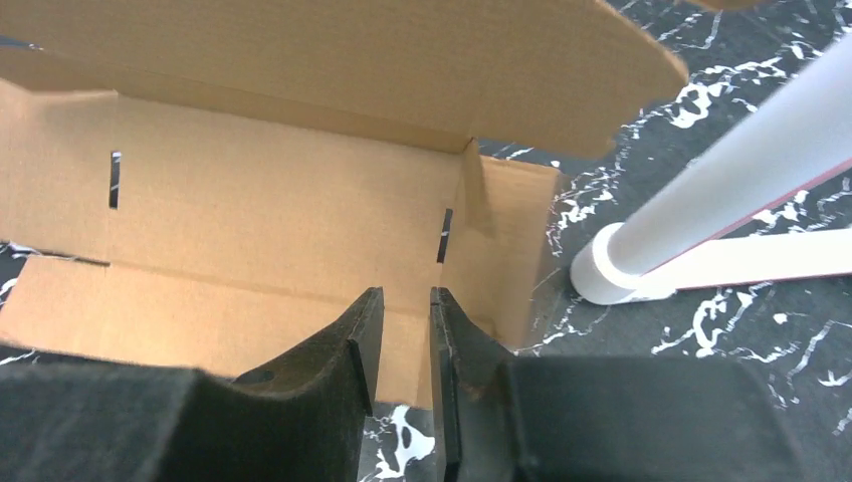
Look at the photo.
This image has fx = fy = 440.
Is the claim 'the white pipe stand at [785, 150] is not on the right side of the photo' correct? -> no
Relative to the white pipe stand at [785, 150], is the camera's pointing error a rightward one? -> no
Which way should a virtual pan shift the view, left or right, so that the box at [293, 114] drifts toward the edge? -> right
